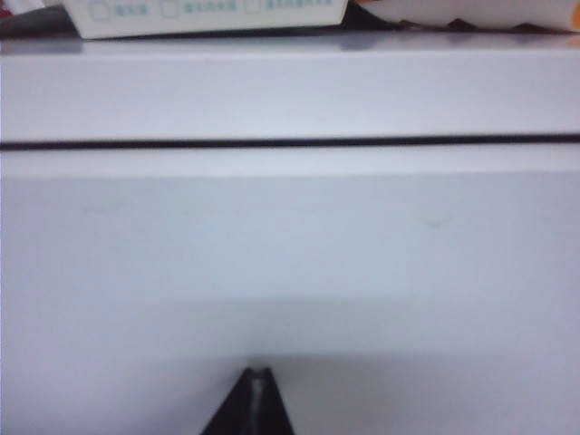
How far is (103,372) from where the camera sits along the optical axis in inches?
4.14

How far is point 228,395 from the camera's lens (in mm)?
85

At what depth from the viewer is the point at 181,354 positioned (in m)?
0.10

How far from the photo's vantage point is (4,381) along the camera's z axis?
10.4cm

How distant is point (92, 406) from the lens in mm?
104

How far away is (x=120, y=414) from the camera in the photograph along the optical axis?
0.10 meters
